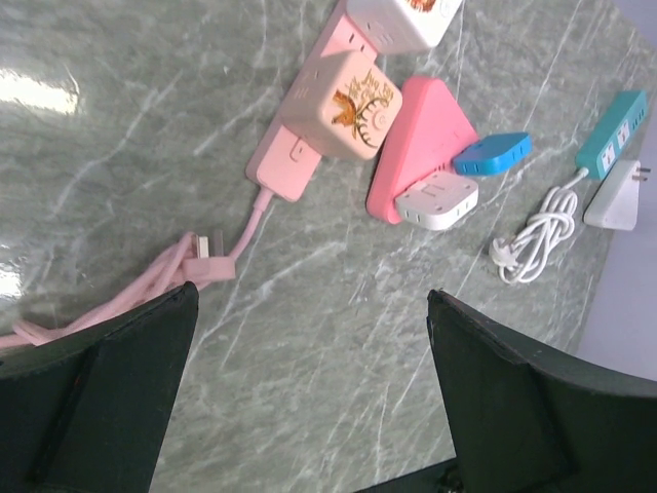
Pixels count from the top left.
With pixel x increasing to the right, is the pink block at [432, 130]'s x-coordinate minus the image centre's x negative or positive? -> positive
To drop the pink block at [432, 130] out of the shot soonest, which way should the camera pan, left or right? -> left
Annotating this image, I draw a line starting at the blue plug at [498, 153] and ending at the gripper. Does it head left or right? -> left
